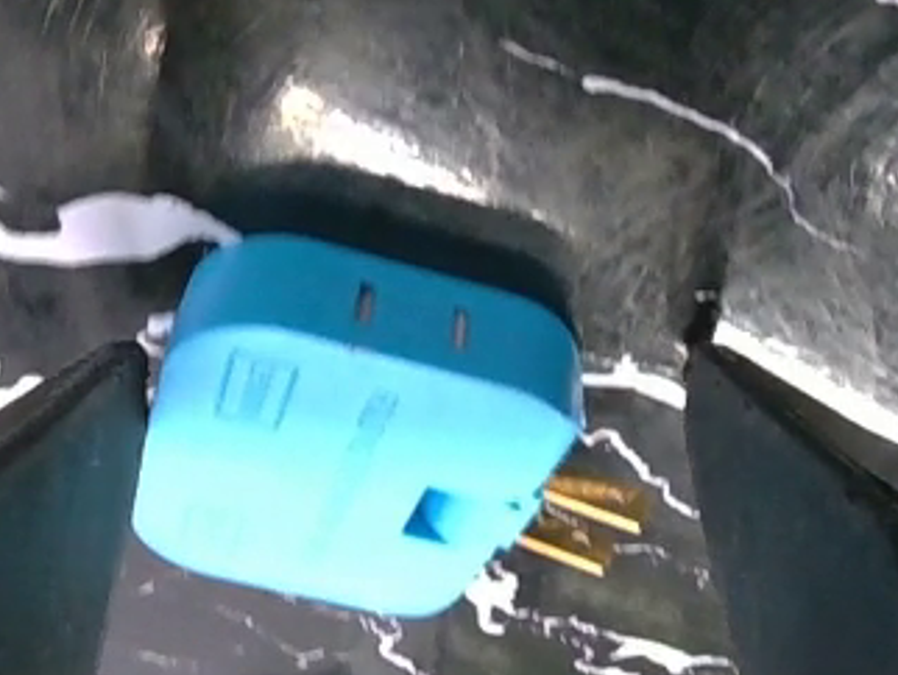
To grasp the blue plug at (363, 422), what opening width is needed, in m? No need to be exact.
I'd estimate 0.05m.
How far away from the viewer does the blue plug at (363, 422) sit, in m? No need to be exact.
It's about 0.14m away.
